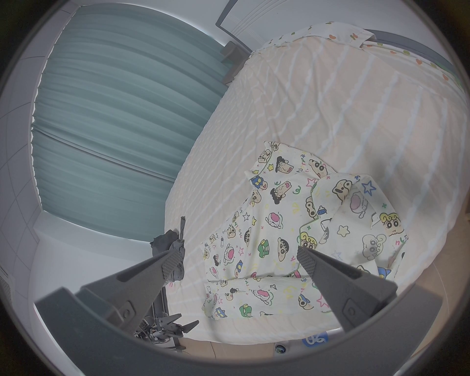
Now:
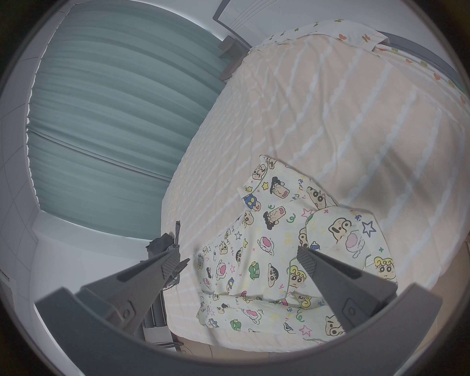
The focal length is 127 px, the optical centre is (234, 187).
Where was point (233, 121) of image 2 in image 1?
[237, 117]
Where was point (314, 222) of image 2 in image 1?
[318, 188]
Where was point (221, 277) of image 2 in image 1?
[229, 262]
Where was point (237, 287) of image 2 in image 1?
[246, 268]
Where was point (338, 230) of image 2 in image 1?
[341, 190]
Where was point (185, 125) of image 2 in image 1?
[188, 127]
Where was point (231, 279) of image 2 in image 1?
[240, 262]
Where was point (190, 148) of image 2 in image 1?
[194, 148]
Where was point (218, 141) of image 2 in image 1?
[223, 136]
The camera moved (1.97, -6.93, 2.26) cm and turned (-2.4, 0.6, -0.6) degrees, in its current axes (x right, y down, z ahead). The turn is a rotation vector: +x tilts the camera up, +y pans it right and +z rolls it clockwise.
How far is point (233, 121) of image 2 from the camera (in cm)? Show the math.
Match in image 1: (237, 117)
Lens distortion: too large to triangulate
Depth ≈ 59.8 cm
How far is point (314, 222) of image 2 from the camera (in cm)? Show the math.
Match in image 1: (318, 188)
Lens distortion: too large to triangulate
Depth ≈ 20.6 cm
